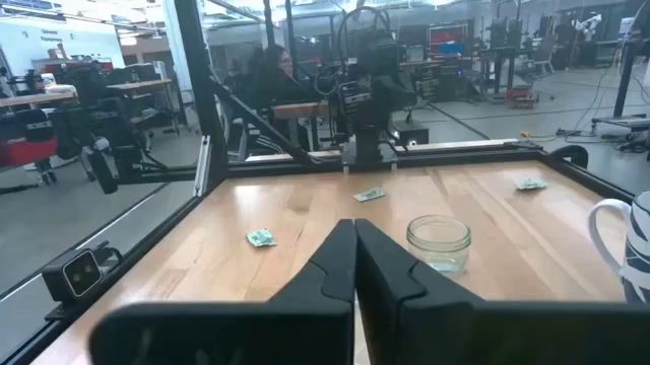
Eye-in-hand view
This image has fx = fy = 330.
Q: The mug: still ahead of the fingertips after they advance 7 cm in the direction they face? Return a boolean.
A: true
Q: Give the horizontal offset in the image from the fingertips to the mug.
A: right: 26.1 cm
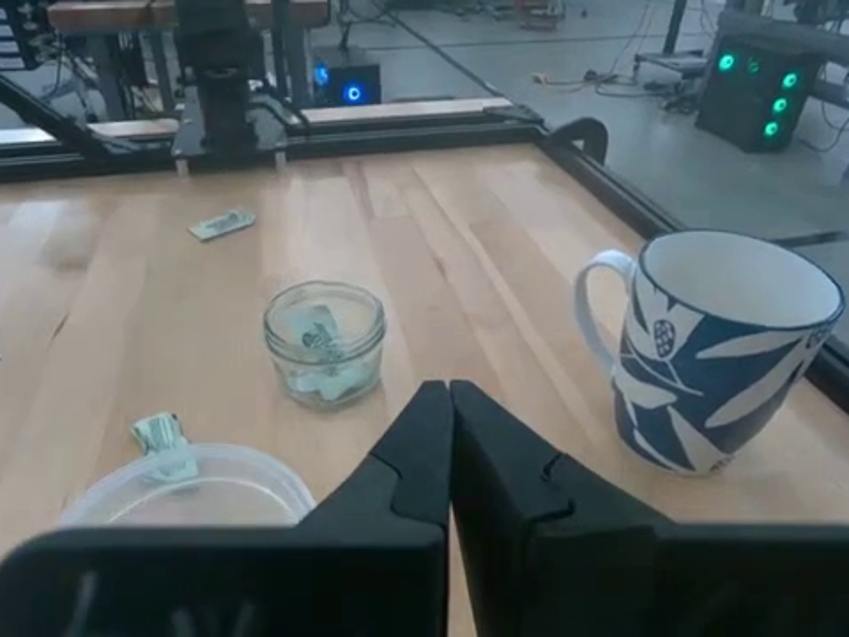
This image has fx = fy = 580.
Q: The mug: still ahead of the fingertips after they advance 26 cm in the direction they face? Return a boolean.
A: false
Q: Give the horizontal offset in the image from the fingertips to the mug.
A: right: 13.6 cm
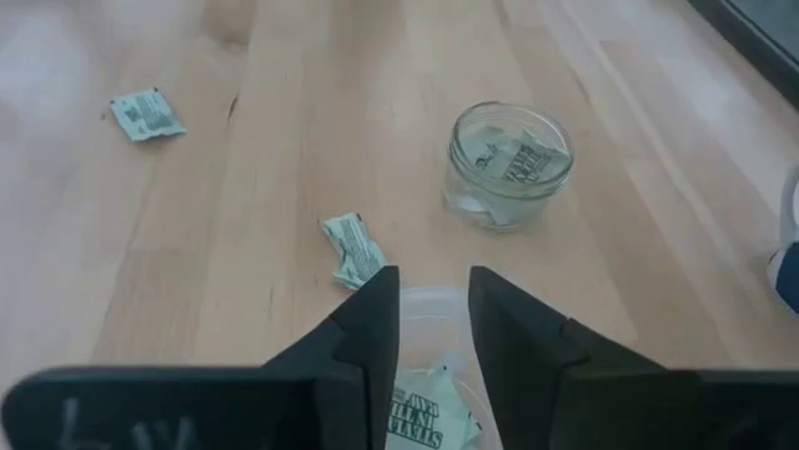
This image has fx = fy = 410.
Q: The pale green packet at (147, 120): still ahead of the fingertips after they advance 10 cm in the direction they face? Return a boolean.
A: true
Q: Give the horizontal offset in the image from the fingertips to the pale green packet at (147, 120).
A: left: 19.1 cm
